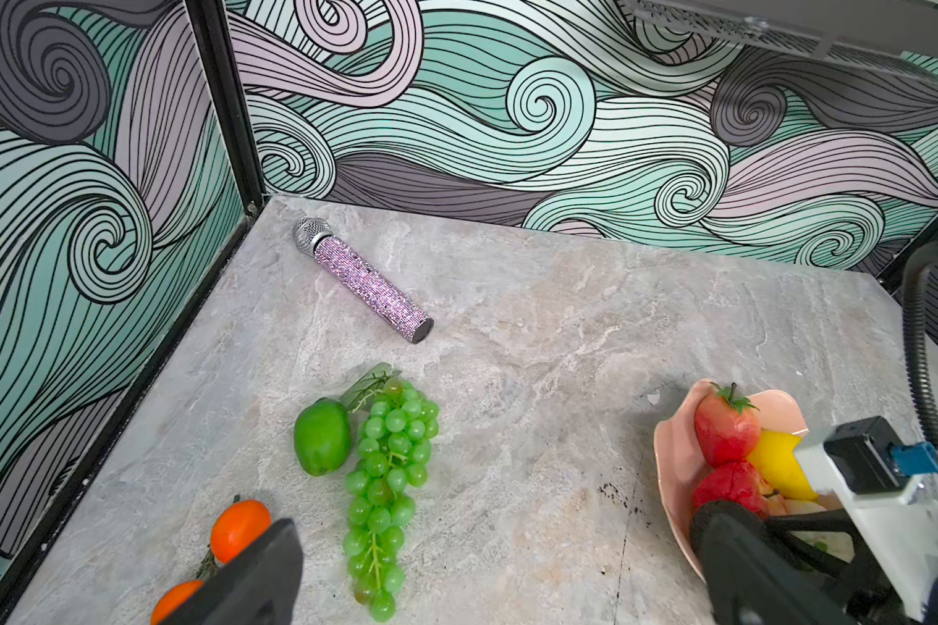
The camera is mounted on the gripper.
After img = np.flipud(img), which side of the green fruit at (x=322, y=441) is the wrinkled yellow fruit at (x=772, y=456) on, right or left?
Answer: Right.
Project the centers of the wrinkled yellow fruit at (x=772, y=456) and the green fruit at (x=322, y=441) onto the image's horizontal axis. Which end of the resulting interval, right or left, comes from the wrinkled yellow fruit at (x=772, y=456)?
Answer: Right.
